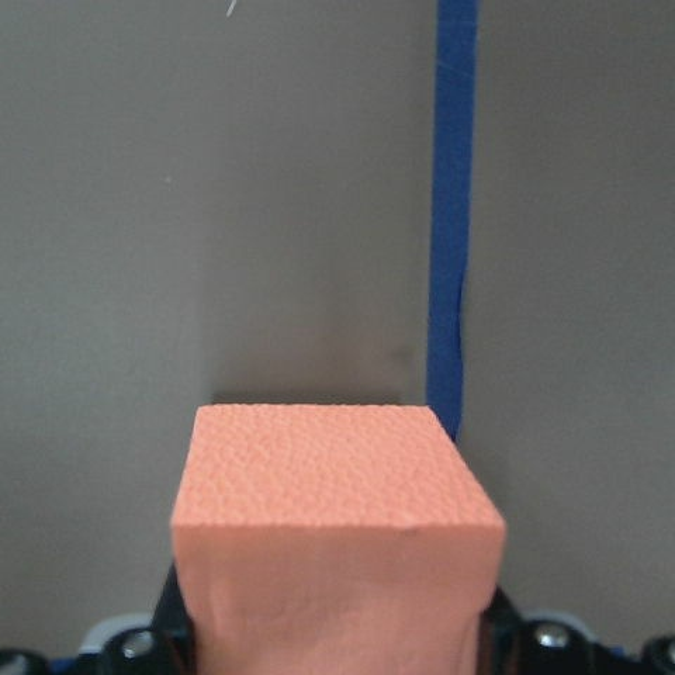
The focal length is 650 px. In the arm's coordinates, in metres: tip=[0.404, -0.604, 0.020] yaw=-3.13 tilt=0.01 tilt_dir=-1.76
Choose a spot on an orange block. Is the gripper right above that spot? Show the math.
Orange block: at (341, 535)
Going straight down, the gripper lands at: (321, 575)
Error right in the image ≈ 0.000 m
Error up in the image ≈ 0.028 m
Image right, in the arm's axes = (cos(yaw), sin(yaw)) = (cos(-3.13), sin(-3.13)) = (-1.000, -0.012)
Image up, in the arm's axes = (-sin(yaw), cos(yaw)) = (0.012, -1.000)
Move = error right * image right + error up * image up = 0.000 * (-1.000, -0.012) + 0.028 * (0.012, -1.000) = (0.000, -0.028) m
Target = tip + move = (0.404, -0.604) + (0.000, -0.028) = (0.404, -0.632) m
Length of the move = sqrt(0.000^2 + (-0.028)^2) = 0.028 m
Lined up (within 0.02 m)? 0.028 >= 0.02, so no
